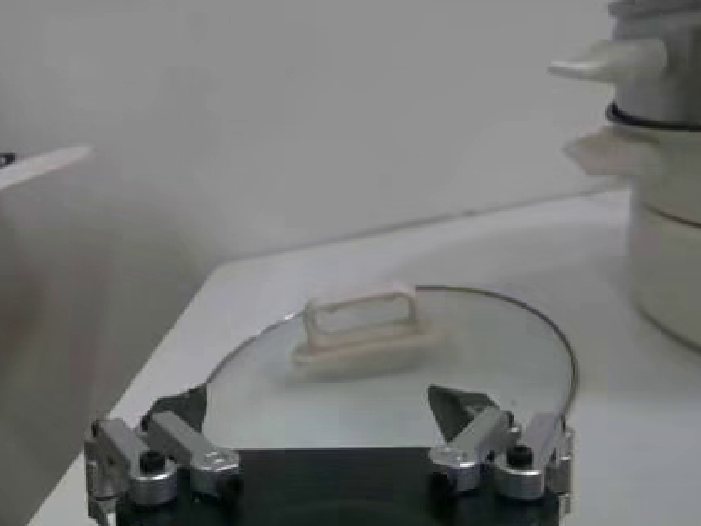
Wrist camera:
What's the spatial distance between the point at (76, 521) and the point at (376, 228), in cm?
approx 52 cm
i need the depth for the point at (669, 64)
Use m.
The camera is 0.33 m from the point at (669, 64).
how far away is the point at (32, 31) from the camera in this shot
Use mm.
It's roughly 693 mm from the lens.
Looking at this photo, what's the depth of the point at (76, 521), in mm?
Somewhere near 333 mm.
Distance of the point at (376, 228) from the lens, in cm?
76 cm or so.
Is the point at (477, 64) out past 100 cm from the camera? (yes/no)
no
